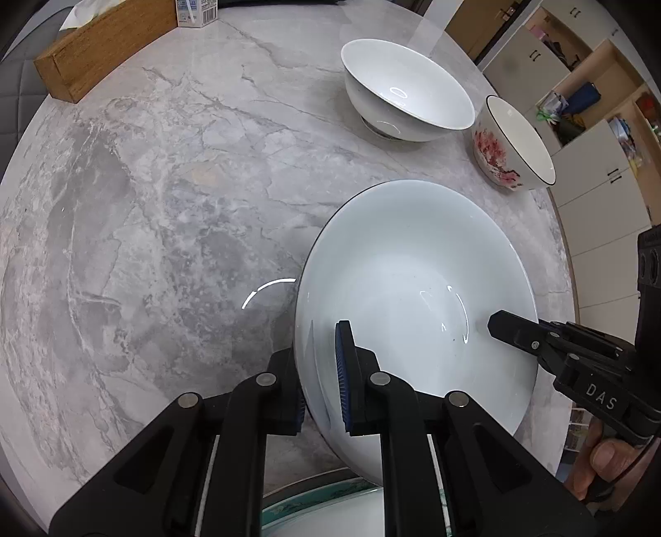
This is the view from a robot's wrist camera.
is the camera less than 110mm away from point (369, 155) Answer: No.
the depth at the pale deep plate seen at (413, 297)? (Unit: millimetres) Answer: About 157mm.
How far from the camera would you say the marble table seen at (165, 206) is? (Unit: millimetres) Answer: About 149mm.
From the camera, how far is point (428, 305)? (Unit: millimetres) Answer: About 159mm.
